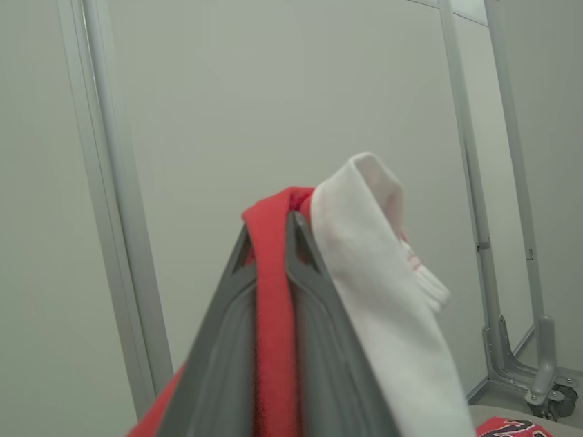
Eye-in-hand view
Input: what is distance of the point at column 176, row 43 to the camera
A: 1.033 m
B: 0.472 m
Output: B
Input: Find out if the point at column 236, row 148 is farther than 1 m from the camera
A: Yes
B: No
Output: B
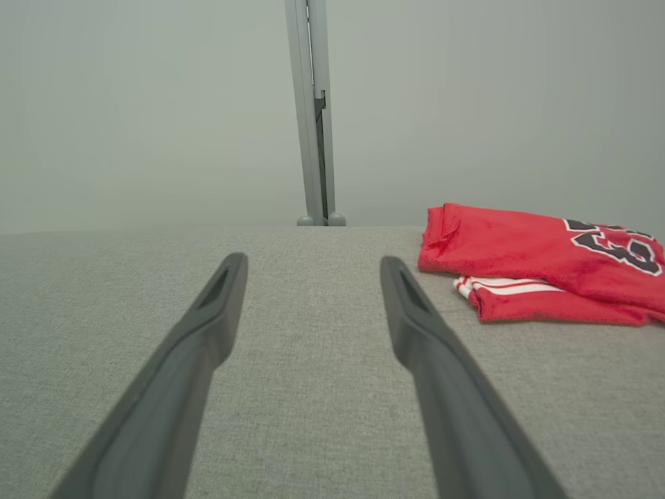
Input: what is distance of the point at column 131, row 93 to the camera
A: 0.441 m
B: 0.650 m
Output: B
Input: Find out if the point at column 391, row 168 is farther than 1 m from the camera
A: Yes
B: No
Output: B
